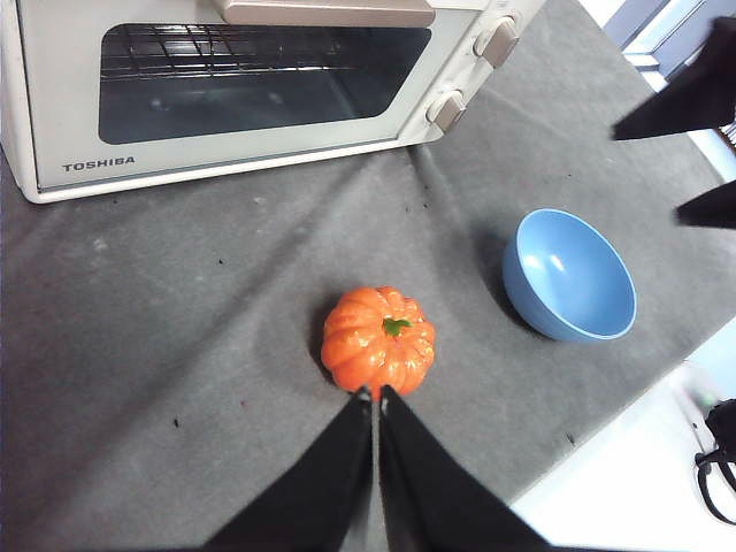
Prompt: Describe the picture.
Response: A shiny orange pumpkin and a blue bowl sit on a dark grey surface in front of a white toaster oven, with dark gripper fingers at the edges.

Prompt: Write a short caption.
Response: A toy-like orange pumpkin sits between a toaster oven and a blue bowl.

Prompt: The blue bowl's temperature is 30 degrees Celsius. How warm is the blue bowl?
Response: The blue bowl is at 30 degrees Celsius.

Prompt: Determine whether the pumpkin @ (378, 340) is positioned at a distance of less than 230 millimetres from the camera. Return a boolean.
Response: false

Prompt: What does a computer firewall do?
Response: It monitors network traffic and blocks connections that its rules don't allow.

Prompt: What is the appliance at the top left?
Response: A white Toshiba toaster oven

